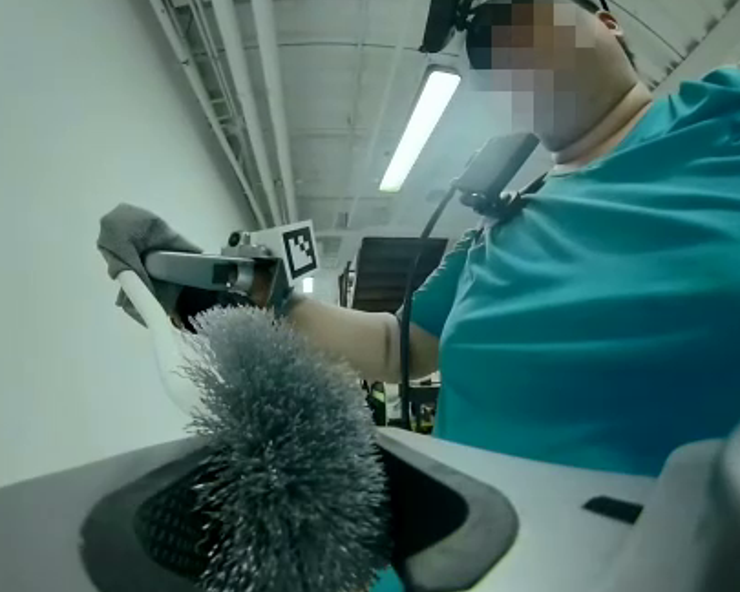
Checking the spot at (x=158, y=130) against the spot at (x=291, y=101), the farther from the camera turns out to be the spot at (x=291, y=101).
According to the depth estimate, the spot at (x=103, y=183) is 1.9 ft from the camera.
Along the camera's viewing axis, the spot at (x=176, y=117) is 3.3 ft out.
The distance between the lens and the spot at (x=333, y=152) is 7.3 ft.
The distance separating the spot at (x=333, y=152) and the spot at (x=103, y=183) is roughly 6.4 ft.
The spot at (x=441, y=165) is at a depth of 8.3 ft.
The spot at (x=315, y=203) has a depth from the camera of 9.7 ft.
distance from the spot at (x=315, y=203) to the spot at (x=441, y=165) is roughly 4.5 ft
